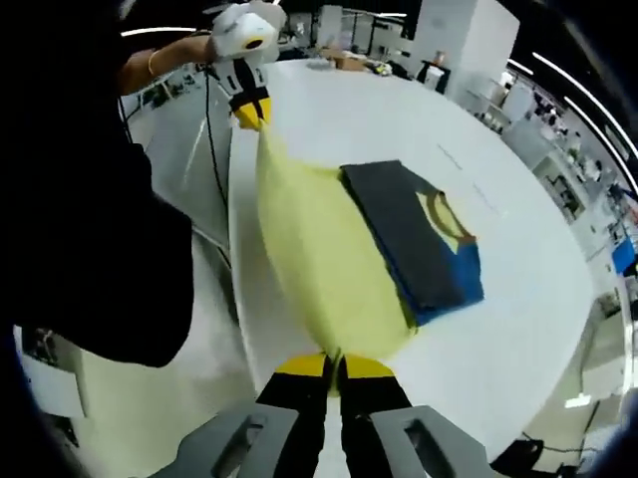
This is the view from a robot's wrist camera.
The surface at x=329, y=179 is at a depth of 35.8 centimetres.
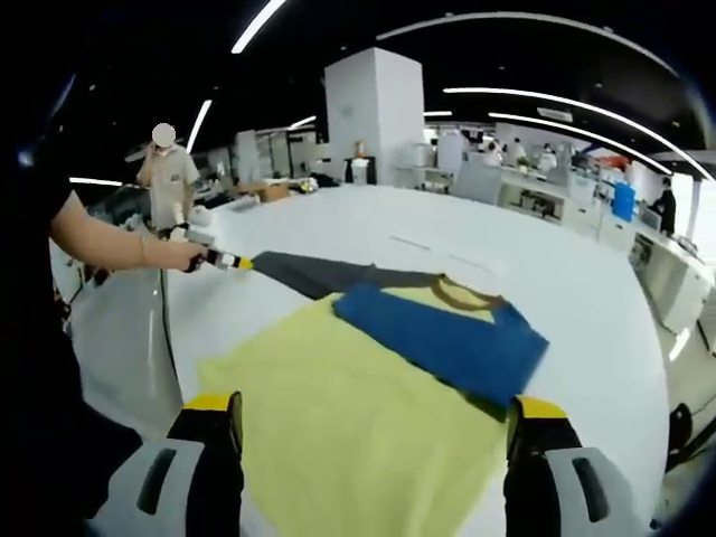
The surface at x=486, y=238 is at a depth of 60.1 centimetres.
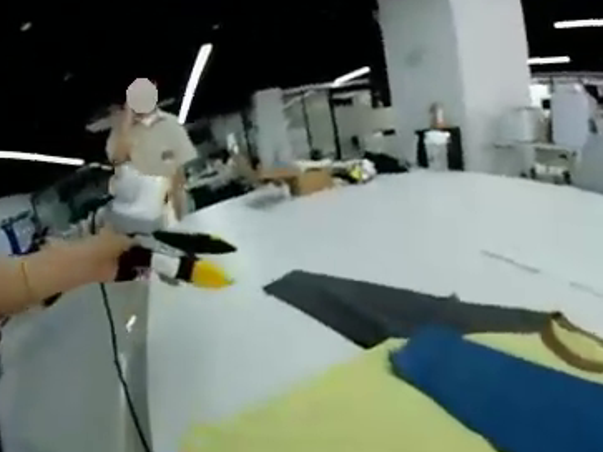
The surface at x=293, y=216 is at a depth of 112.8 centimetres.
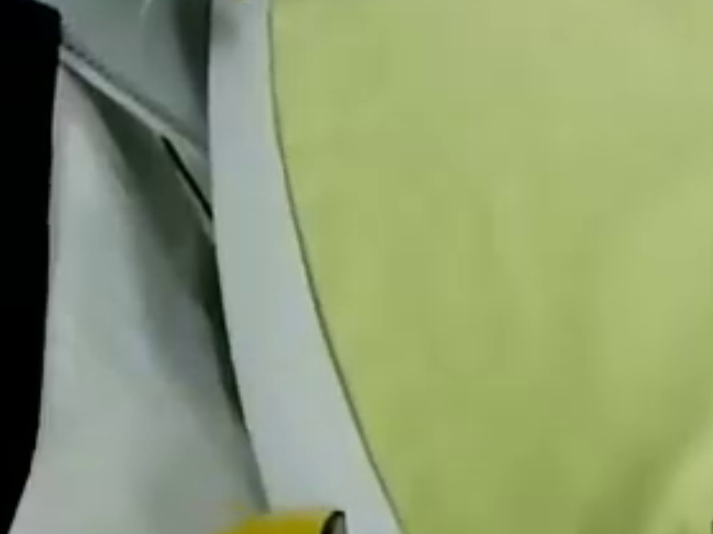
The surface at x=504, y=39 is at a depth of 20.9 centimetres.
